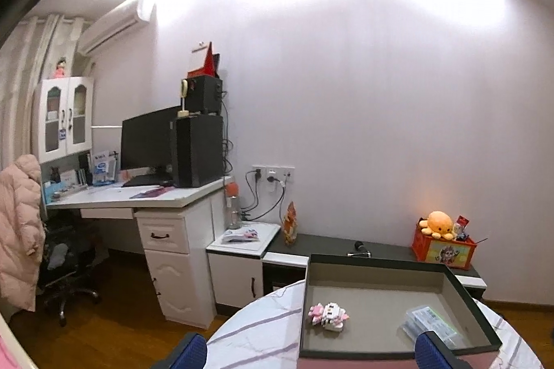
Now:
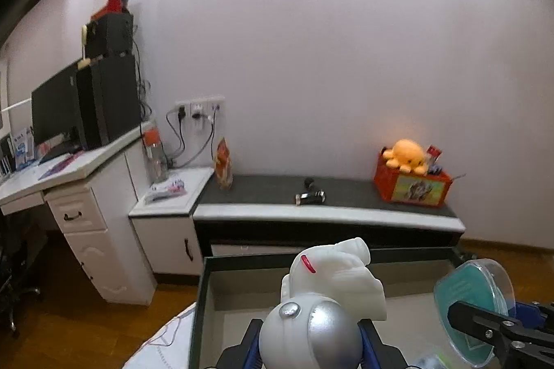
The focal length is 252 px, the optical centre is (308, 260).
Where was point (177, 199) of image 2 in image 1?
[251, 244]
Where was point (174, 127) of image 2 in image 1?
[251, 185]
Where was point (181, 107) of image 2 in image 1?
[258, 170]
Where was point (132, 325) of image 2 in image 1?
hidden
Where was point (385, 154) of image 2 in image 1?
[421, 223]
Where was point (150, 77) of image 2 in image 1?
[233, 138]
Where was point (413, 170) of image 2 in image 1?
[443, 236]
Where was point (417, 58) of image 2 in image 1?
[447, 139]
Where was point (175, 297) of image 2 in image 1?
hidden
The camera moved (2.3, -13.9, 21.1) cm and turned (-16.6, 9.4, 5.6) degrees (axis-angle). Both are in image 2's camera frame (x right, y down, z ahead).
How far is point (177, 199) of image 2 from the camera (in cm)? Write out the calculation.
Match in image 1: (251, 244)
Lens distortion: too large to triangulate
Depth by eye ≈ 90.6 cm
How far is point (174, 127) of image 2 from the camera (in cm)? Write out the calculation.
Match in image 1: (251, 185)
Lens distortion: too large to triangulate
Depth by eye ≈ 95.1 cm
